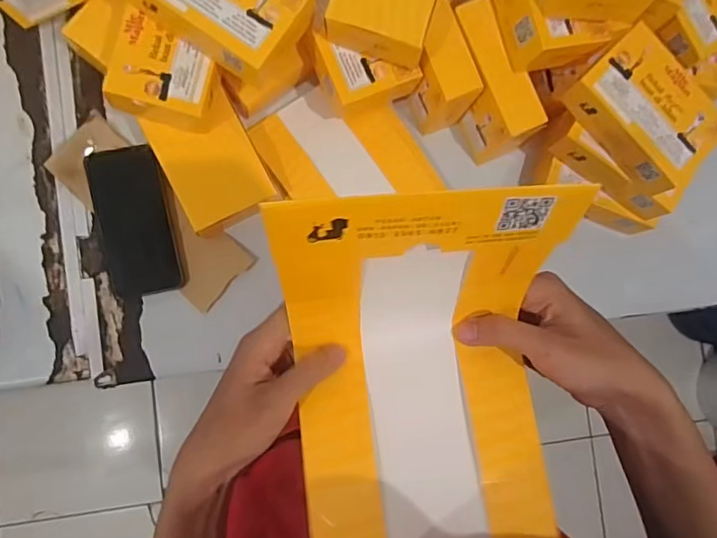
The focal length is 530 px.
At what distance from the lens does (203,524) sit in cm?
34.9

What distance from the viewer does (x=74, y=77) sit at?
2.158ft

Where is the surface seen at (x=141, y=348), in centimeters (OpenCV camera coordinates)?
(-26.1, 9.7, 63.1)

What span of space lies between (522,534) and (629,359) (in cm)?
13.0

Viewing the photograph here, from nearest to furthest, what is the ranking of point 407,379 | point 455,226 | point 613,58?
point 455,226
point 407,379
point 613,58

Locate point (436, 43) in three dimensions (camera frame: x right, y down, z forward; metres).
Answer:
(0.085, -0.245, 0.600)

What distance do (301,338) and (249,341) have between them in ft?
0.110

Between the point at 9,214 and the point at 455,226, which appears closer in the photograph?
the point at 455,226

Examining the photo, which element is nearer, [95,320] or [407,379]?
[407,379]

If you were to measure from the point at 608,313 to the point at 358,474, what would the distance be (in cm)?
53.5

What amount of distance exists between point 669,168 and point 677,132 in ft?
0.133

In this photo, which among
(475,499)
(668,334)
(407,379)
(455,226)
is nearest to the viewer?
(455,226)

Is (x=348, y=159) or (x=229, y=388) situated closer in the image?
(x=229, y=388)

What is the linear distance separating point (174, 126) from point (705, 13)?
65.2 cm

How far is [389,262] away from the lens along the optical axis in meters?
0.353

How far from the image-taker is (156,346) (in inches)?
24.83

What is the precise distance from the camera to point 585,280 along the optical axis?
72.1 cm

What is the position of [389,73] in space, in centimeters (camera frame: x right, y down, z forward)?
(3.5, -21.7, 61.1)

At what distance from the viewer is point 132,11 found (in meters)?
0.575

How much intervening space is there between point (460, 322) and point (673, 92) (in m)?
0.433

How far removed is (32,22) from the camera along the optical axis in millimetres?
646

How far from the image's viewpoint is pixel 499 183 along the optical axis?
2.393 ft

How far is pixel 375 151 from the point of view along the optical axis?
660 mm
